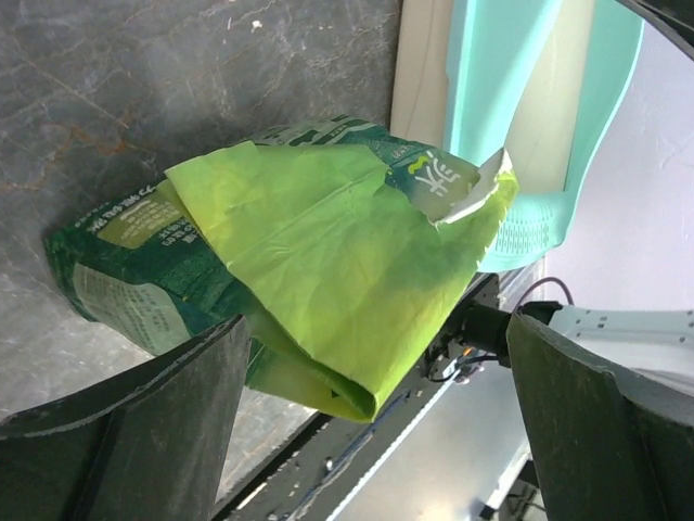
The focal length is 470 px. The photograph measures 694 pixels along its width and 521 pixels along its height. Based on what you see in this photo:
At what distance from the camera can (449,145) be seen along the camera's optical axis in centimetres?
39.2

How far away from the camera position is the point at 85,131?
27.9 cm

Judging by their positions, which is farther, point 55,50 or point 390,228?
point 55,50

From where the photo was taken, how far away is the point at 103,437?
7.3 centimetres

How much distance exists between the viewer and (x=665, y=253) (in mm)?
732

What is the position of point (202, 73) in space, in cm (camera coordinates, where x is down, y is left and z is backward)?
(-12.6, 9.6, -32.2)

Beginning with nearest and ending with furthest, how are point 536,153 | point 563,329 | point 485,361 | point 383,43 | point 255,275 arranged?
point 255,275 → point 383,43 → point 563,329 → point 536,153 → point 485,361

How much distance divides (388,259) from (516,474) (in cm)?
102.0

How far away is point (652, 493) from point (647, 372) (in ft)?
1.598

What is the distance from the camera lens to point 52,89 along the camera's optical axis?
0.263 m

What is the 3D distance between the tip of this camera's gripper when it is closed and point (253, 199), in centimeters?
6.7

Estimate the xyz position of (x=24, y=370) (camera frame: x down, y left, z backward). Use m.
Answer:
(0.063, 0.184, -0.281)

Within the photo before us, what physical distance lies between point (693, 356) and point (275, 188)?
1.431 feet

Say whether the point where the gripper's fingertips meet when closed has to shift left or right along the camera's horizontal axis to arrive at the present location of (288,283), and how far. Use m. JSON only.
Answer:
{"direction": "left", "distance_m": 0.031}

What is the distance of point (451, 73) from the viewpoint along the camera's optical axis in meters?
0.385

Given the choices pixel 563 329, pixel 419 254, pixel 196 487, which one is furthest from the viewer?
pixel 563 329

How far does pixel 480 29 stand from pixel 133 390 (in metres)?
0.388

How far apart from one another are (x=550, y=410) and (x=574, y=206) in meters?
0.560

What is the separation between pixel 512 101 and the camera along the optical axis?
386 millimetres

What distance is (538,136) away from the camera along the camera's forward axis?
2.092 ft

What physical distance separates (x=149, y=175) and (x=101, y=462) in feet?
0.877

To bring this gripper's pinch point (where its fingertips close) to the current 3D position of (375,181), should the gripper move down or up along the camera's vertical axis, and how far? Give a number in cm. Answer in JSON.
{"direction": "up", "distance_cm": 6.0}

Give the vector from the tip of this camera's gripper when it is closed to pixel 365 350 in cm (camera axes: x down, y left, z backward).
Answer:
(1.3, 0.3, -1.8)

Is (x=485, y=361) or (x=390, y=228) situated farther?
(x=485, y=361)

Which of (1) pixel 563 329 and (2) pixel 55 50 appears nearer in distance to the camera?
(2) pixel 55 50

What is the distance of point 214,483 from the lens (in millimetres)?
121

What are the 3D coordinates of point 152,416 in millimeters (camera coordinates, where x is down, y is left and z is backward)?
(28, 35, -88)
